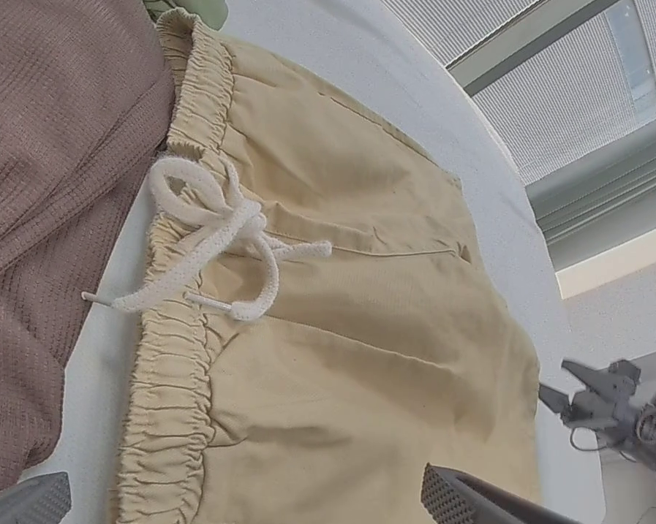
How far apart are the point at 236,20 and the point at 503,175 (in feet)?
3.286

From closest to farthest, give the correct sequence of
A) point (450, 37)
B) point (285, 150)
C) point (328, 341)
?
point (328, 341)
point (285, 150)
point (450, 37)

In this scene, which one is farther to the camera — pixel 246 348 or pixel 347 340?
pixel 347 340

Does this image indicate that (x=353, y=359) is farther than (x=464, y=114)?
No

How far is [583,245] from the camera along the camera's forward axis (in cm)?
195.6

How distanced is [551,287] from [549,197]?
0.998 meters

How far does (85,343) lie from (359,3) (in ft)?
2.799

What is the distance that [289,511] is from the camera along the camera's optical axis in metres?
0.158

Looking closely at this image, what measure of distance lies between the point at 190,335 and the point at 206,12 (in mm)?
251

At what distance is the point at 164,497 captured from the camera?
11.0 cm

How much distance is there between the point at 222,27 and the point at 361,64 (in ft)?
0.883

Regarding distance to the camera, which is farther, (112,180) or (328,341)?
(328,341)

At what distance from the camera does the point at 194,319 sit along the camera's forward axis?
0.151 metres

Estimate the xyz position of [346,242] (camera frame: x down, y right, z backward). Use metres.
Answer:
(-0.012, 0.011, -0.237)

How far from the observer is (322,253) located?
0.700ft

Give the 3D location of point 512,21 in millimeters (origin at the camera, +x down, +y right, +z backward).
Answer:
(-908, 742, -1303)

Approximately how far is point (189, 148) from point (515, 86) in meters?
1.633

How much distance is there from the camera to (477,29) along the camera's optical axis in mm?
1338

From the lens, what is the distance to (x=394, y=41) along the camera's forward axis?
0.786 metres

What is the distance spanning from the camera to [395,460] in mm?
219

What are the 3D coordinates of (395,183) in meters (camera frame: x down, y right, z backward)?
(-0.077, 0.068, -0.381)

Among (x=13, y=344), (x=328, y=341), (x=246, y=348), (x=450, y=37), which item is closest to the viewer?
(x=13, y=344)

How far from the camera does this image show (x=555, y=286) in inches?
43.57
